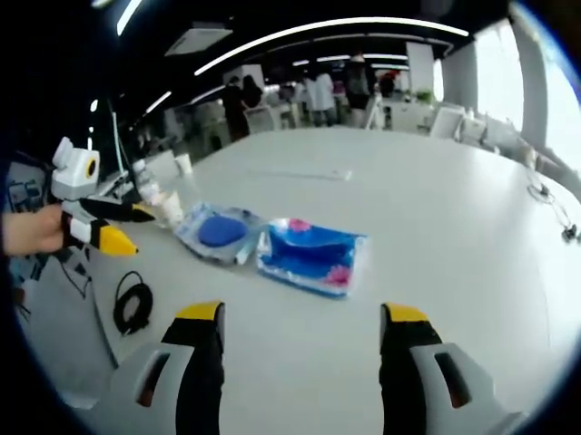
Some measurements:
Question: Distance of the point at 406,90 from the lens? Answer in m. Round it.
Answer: It's about 3.01 meters away.

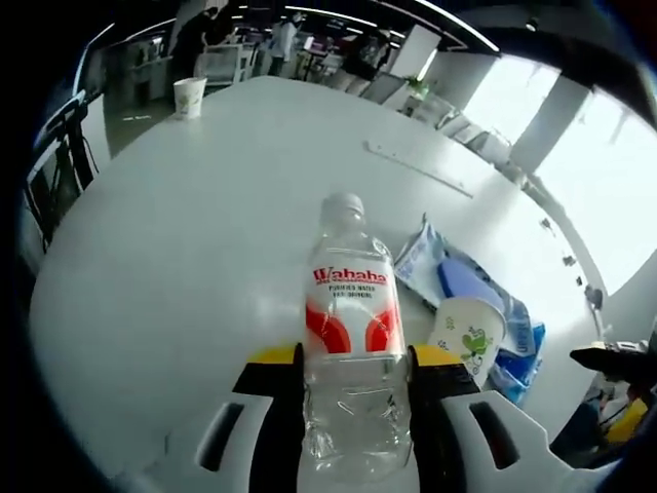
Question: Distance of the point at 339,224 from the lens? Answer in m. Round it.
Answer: It's about 0.14 meters away.

